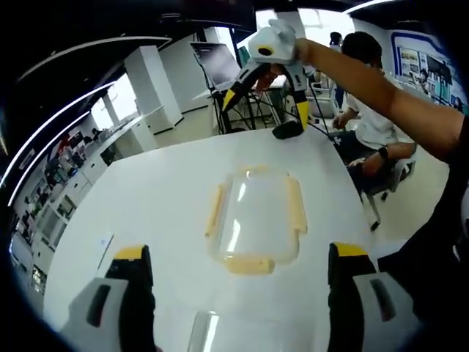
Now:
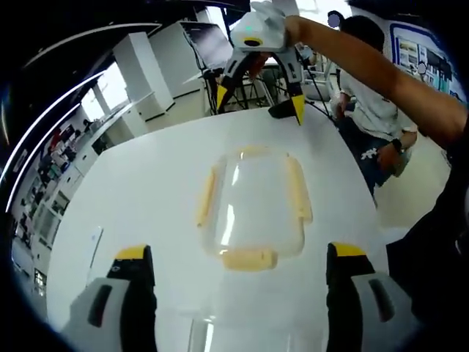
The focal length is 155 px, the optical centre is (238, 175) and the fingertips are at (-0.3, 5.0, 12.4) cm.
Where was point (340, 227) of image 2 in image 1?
[332, 238]
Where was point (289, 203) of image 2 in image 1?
[287, 217]
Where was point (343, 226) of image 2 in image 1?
[335, 238]
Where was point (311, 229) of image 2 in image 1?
[305, 240]
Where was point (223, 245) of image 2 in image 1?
[229, 252]
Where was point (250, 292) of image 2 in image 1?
[250, 293]
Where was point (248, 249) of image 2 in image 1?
[250, 256]
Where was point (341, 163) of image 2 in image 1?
[338, 182]
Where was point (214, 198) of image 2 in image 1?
[221, 211]
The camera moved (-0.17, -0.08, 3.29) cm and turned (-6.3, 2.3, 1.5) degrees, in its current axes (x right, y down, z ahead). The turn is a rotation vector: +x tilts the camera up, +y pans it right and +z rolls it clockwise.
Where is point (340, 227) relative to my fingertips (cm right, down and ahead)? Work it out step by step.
Match in image 1: (332, 238)
Lens distortion: significant, but it mostly cancels in the depth
Without the rotation = (332, 238) rotated by (6.3, -2.3, -1.5) degrees = (322, 216)
Parallax in x = 322 − 340 = -18 px
Pixels from centre = 322 − 238 = 84 px
Depth = (focal length × move right − pixels from centre × move ahead) ÷ parallax = (155 × (-0.17) − 84 × 3.29) ÷ (-18) = (-26.35 − 276.36) ÷ (-18) = -302.71 ÷ (-18) = 16.8 cm
Right of the camera ≈ 13.9 cm
Down from the camera ≈ 7.1 cm
From the fingertips = (right, down, depth) − fingertips = (13.9, 7.1, 16.8) − (-0.3, 5.0, 12.4) = (14.2, 2.1, 4.4) cm
Would closing now pinch that exact spot? no
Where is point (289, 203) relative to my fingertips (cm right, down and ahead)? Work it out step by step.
Match in image 1: (287, 217)
Lens distortion: small
Without the rotation = (287, 217) rotated by (6.3, -2.3, -1.5) degrees = (280, 198)
Parallax in x = 280 − 289 = -9 px, too small to triangulate
Depth by eye ≈ 21.3 cm
Right of the camera ≈ 7.4 cm
Down from the camera ≈ 4.0 cm
From the fingertips = (right, down, depth) − fingertips = (7.4, 4.0, 21.3) − (-0.3, 5.0, 12.4) = (7.7, -1.0, 8.9) cm
Would closing now pinch that exact spot? no
